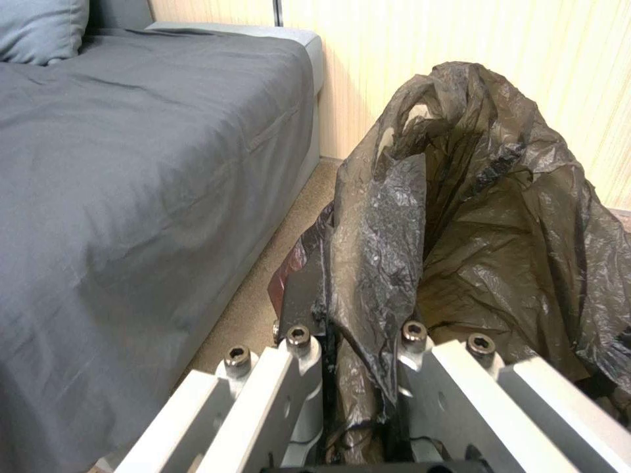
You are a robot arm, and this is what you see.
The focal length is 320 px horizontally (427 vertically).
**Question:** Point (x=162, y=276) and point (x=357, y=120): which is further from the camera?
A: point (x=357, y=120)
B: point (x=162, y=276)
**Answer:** A

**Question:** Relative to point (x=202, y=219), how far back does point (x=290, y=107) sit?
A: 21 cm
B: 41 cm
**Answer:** A

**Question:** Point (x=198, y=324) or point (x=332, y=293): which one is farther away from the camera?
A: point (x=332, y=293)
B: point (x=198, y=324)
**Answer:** B

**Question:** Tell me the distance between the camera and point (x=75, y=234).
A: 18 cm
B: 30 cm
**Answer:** B

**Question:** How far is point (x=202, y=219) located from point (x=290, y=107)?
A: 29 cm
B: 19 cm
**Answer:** A

